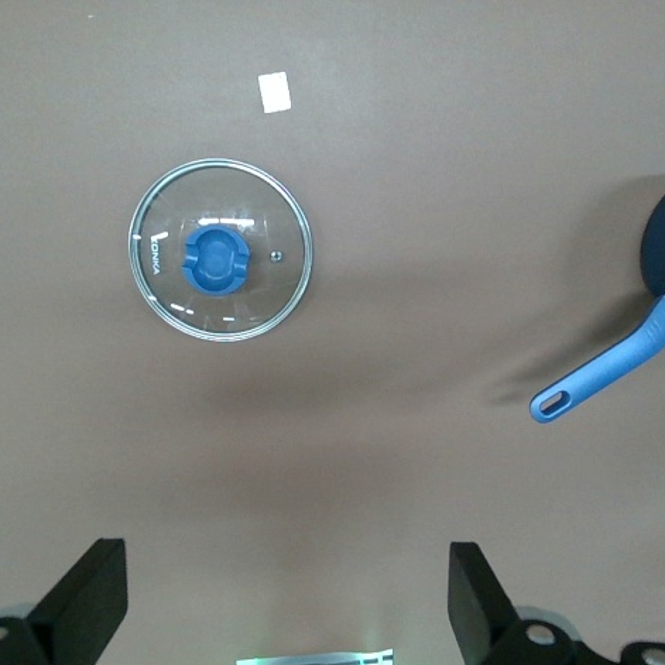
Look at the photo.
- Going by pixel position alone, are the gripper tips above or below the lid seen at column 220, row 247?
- below
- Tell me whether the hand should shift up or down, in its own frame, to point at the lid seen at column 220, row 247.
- up
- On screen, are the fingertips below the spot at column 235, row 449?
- yes
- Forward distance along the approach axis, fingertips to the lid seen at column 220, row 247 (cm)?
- 32 cm
